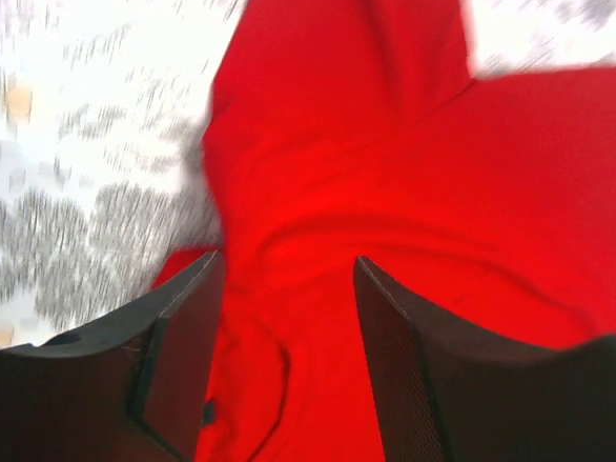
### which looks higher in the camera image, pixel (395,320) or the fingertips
The fingertips are higher in the camera image.

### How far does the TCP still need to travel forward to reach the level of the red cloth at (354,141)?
Something like 117 mm.

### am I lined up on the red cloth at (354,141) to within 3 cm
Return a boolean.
False

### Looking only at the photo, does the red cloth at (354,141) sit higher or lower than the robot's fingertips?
The red cloth at (354,141) is higher in the photo.

